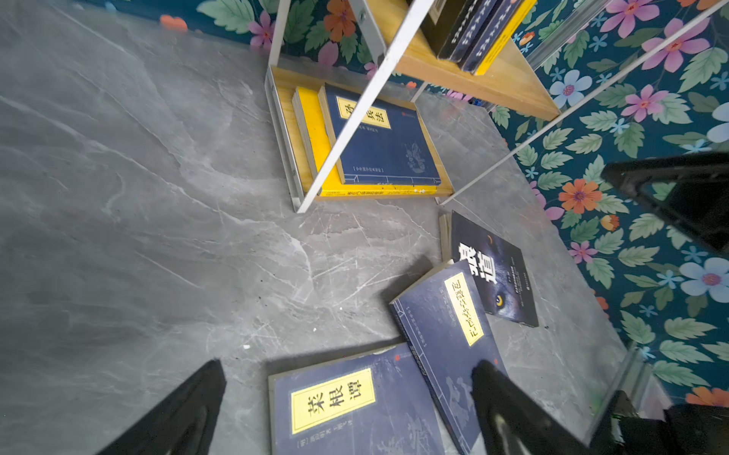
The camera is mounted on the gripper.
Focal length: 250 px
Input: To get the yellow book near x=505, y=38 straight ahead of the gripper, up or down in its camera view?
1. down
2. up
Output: 2
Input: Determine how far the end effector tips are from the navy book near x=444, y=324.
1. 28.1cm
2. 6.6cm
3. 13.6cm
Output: 1
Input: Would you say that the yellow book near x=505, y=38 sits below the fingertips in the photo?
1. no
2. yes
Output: 1
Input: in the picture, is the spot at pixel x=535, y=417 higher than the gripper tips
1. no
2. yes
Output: 1
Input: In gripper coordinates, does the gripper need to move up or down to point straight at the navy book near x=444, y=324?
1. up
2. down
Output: 2
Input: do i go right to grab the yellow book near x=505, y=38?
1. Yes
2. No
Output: 1
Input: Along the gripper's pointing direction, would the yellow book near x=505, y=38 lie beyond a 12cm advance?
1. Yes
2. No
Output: 1
